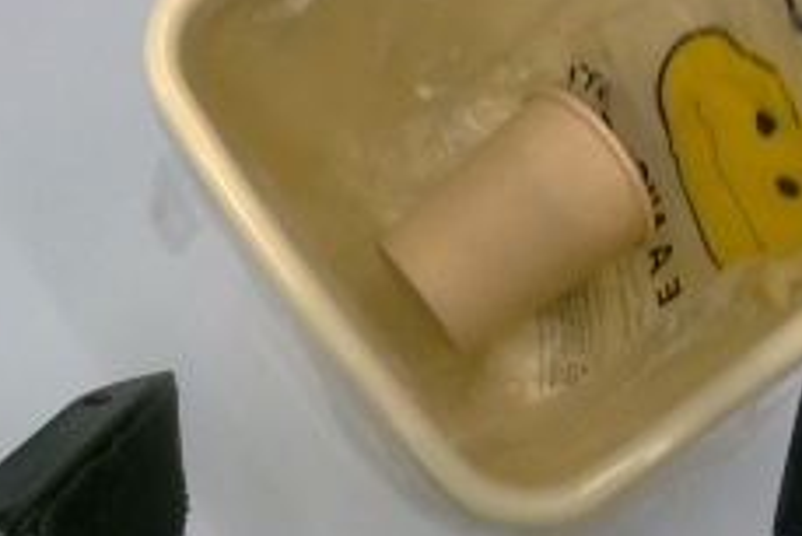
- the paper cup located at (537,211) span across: 8.3 cm
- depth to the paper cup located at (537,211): 25.7 cm
